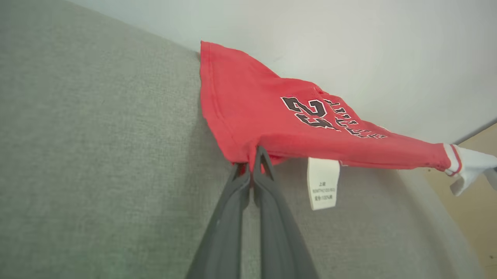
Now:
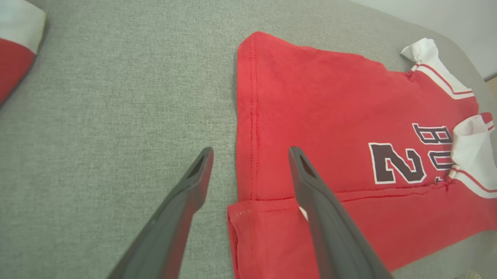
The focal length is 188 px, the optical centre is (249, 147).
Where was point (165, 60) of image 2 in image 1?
[95, 164]
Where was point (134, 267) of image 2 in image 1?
on the gripper
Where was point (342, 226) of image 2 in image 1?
on the gripper
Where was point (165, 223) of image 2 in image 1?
on the gripper
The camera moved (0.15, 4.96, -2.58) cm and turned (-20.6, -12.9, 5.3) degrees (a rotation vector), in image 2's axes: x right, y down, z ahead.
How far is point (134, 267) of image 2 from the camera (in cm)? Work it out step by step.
Match in image 1: it moves with the camera, so can't triangulate
Depth ≈ 5.2 cm
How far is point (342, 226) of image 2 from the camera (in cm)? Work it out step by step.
Match in image 1: it moves with the camera, so can't triangulate
Depth ≈ 6.1 cm
